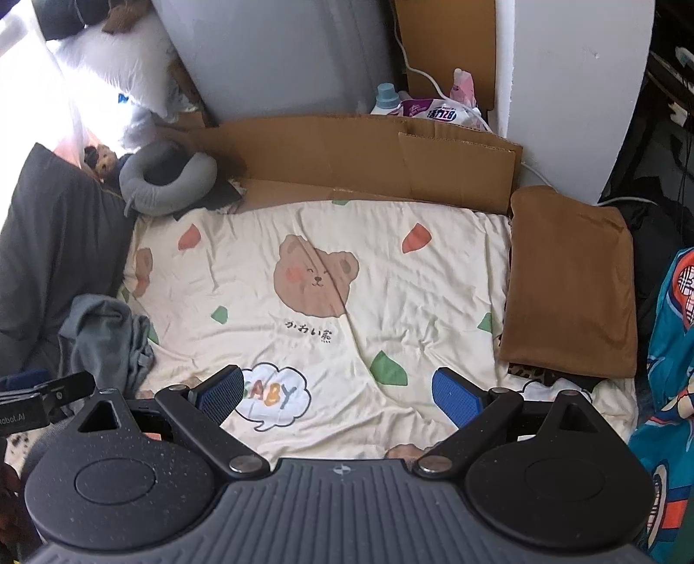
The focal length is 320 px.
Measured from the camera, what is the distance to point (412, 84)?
729 mm

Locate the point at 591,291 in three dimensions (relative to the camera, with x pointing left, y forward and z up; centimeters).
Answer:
(-41.1, 42.7, 0.4)

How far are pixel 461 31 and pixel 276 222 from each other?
694 millimetres

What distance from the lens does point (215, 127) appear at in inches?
29.83

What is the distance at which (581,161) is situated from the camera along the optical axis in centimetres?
45.5

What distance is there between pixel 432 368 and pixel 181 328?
0.570m

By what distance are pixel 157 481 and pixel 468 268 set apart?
636 millimetres

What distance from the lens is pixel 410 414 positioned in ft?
1.654

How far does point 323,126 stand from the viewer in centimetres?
66.2

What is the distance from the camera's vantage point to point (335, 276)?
2.203 feet

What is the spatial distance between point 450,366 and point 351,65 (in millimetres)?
647

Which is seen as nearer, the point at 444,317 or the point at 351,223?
the point at 444,317

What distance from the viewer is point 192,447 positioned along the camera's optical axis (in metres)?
0.065

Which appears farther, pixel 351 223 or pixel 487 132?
pixel 351 223

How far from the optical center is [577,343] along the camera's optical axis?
41.8 cm

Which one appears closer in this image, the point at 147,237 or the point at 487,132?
the point at 487,132

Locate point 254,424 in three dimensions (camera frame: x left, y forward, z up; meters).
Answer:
(0.173, 0.553, -0.244)

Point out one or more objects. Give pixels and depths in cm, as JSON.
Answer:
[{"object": "folded brown garment", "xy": [572, 282], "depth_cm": 43.9}]
